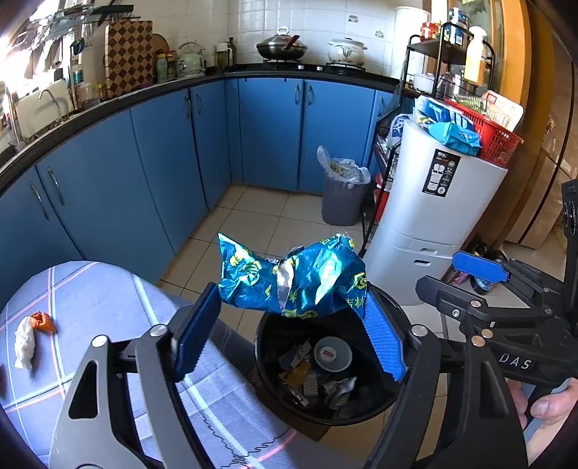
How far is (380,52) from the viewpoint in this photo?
1.090m

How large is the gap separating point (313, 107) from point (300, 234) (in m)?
0.697

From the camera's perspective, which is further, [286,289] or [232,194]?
[232,194]

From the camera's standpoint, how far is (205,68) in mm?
1098

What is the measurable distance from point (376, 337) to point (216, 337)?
0.876ft

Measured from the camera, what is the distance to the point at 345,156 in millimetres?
1209

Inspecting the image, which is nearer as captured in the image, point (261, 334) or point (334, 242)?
point (334, 242)

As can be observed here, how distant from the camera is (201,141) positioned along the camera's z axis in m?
0.994

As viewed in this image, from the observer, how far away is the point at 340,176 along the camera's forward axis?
1044 mm

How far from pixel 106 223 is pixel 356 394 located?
0.818 metres

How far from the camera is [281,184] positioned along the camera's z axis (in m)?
1.433

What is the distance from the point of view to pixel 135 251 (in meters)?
0.697

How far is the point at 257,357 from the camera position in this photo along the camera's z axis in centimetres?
23.7

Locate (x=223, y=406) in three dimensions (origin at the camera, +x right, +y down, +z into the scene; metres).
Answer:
(-0.055, 0.147, 0.139)

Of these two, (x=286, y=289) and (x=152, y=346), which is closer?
(x=152, y=346)

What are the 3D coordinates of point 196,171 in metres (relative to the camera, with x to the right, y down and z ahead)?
(-0.460, -0.309, 1.031)

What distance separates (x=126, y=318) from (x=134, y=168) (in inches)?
25.10

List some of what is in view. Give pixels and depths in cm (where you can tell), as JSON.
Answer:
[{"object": "white tissue", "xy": [24, 342]}, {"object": "white tall appliance", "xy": [430, 216], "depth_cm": 57.3}, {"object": "black trash bin", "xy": [267, 375]}, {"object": "crumpled blue foil snack bag", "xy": [289, 277], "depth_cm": 10.1}, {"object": "table", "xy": [94, 299]}, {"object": "orange scrap", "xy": [43, 320]}]
